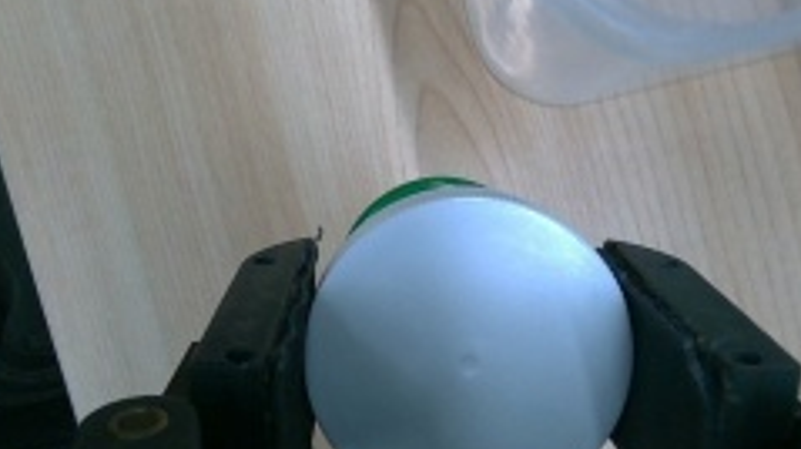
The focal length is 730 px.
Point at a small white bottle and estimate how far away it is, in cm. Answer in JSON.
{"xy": [464, 353], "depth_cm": 8.6}
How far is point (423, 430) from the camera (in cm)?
8.7
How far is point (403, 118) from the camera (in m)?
0.224
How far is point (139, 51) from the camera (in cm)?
22.3
